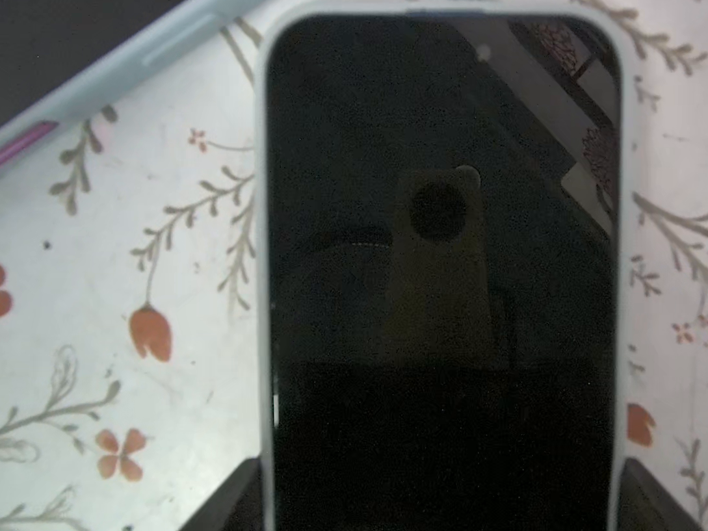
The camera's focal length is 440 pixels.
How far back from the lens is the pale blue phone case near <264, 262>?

~10.1 centimetres

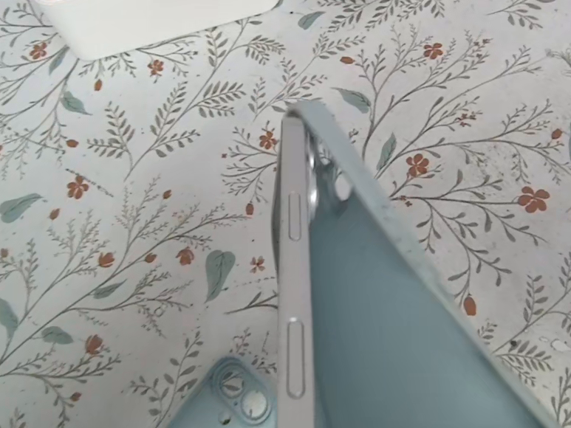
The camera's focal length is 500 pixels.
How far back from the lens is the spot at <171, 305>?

~32.4 centimetres

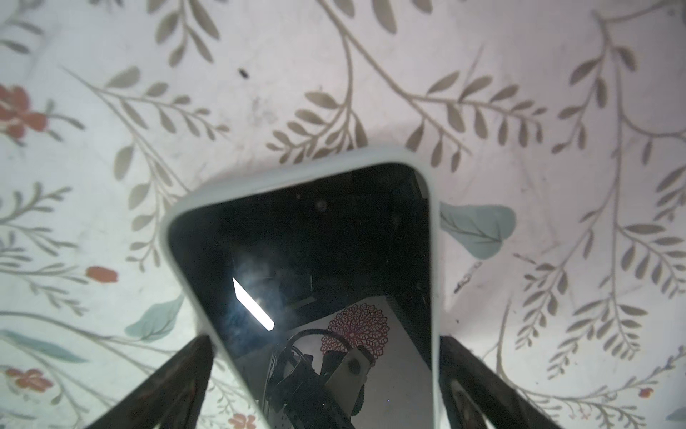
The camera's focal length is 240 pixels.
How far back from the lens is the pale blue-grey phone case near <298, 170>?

~6.9 centimetres

